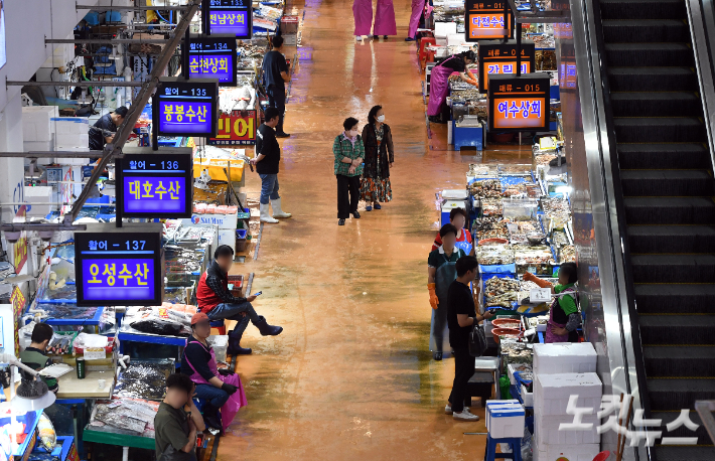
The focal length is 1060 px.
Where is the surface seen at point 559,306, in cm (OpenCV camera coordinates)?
(178, 67, 930)

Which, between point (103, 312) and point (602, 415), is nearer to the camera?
point (602, 415)

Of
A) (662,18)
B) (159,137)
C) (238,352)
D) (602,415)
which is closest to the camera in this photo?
(602,415)

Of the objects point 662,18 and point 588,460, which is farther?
point 662,18

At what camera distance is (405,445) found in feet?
32.0

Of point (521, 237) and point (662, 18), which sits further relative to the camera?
point (521, 237)

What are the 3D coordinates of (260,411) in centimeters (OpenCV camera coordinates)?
(-96, 178, 1040)

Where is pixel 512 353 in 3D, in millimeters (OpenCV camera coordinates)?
(1427, 1139, 9766)

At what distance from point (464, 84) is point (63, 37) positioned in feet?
31.3

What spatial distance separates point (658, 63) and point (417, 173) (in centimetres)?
897

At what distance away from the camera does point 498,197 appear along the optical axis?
13.9 meters

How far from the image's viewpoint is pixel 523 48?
585 inches

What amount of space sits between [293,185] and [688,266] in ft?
32.9

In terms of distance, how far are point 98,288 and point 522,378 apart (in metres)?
3.66

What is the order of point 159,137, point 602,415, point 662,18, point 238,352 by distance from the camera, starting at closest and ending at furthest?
point 602,415 → point 662,18 → point 238,352 → point 159,137

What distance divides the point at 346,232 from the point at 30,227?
318 inches

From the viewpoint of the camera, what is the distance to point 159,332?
10.2 metres

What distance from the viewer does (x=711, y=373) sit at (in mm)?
7914

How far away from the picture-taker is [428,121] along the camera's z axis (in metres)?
21.4

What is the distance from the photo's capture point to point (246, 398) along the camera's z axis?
1066 centimetres

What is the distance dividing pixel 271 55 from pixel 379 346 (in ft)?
30.2

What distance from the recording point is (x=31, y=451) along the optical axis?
27.3 feet

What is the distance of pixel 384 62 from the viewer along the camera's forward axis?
25.8 meters
